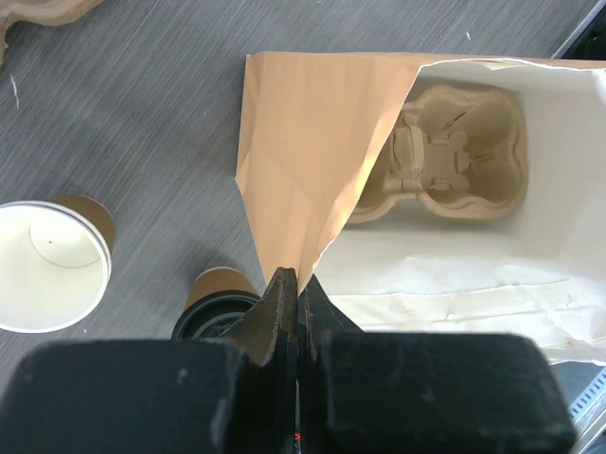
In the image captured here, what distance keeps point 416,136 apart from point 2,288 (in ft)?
1.011

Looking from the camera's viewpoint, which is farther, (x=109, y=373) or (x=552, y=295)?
(x=552, y=295)

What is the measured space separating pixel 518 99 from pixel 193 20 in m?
0.269

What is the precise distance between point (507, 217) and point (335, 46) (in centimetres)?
21.8

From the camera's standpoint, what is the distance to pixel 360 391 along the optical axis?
3.1 centimetres

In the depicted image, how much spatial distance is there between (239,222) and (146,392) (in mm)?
348

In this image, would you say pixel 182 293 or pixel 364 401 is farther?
pixel 182 293

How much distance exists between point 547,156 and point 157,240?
333 mm

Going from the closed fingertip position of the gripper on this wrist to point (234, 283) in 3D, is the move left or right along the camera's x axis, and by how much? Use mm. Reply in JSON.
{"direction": "left", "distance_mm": 57}

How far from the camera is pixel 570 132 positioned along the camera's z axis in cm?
23.5

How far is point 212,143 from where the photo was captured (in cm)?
34.5

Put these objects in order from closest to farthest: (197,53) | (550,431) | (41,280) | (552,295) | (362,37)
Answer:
1. (550,431)
2. (552,295)
3. (41,280)
4. (197,53)
5. (362,37)

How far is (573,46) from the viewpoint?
0.418 m

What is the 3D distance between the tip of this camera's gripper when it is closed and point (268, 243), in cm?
3.3

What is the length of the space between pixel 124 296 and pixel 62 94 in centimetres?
18.9

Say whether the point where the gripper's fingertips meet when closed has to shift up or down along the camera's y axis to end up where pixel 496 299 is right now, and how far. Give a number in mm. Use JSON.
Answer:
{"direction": "down", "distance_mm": 25}

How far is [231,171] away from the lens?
358mm

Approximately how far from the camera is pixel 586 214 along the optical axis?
0.232 meters

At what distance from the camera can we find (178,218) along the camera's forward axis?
357 millimetres

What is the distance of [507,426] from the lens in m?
0.030

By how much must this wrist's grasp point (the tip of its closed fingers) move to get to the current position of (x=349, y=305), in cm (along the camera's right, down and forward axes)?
(2.9, 2.5, 5.7)

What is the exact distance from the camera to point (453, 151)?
320 mm

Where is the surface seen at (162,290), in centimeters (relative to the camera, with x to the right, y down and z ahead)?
(-14.2, 6.2, 37.2)

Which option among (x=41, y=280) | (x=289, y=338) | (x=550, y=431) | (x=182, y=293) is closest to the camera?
(x=550, y=431)

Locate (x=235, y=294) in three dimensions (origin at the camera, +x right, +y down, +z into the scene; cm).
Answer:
(-5.4, 5.2, 29.5)

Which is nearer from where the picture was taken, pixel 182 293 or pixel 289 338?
pixel 289 338

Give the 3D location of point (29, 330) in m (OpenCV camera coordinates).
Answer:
(-0.183, 0.068, 0.246)
